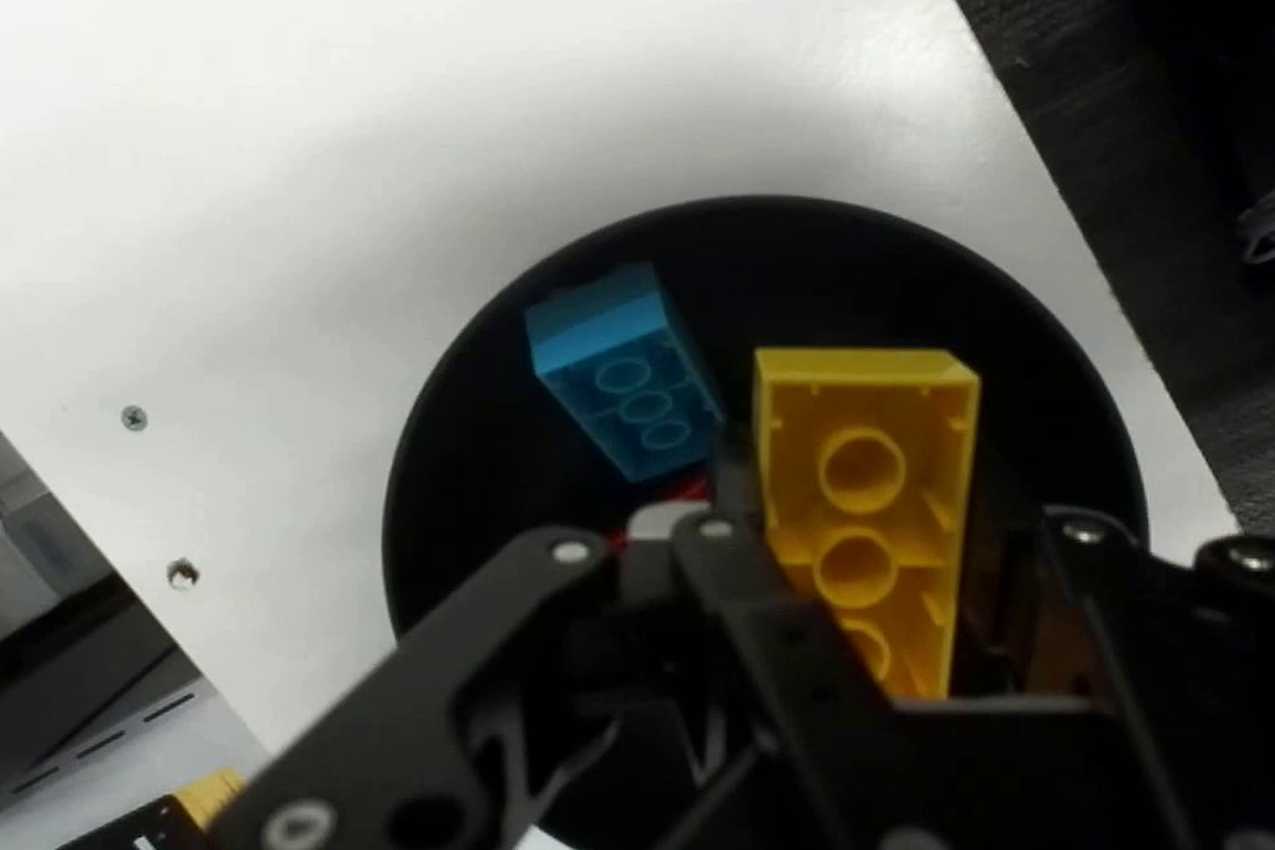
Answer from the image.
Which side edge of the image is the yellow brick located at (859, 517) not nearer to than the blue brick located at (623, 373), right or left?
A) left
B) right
A
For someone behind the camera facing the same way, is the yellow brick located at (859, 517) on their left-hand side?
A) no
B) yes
A
